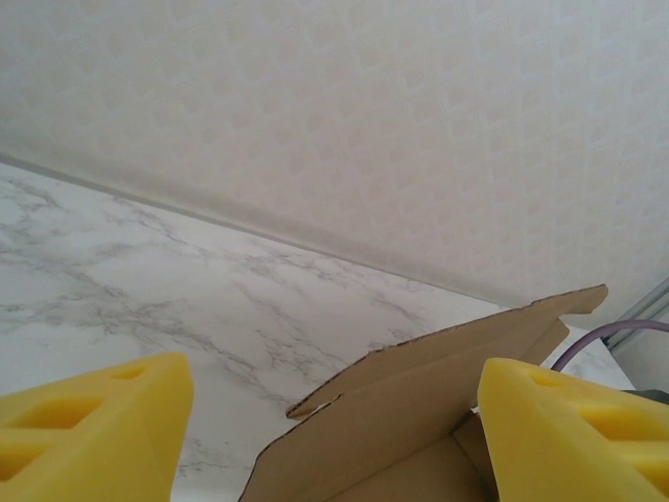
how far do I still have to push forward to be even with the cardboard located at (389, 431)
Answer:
137 millimetres from the fingertips.
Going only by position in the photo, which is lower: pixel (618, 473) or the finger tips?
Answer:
Pixel (618, 473) is lower in the photo.
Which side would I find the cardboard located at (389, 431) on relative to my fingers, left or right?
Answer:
Right.
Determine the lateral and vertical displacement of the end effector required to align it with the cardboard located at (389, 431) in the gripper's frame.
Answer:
Move 40 millimetres to the right and 204 millimetres down.
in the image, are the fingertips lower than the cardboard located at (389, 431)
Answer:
No.
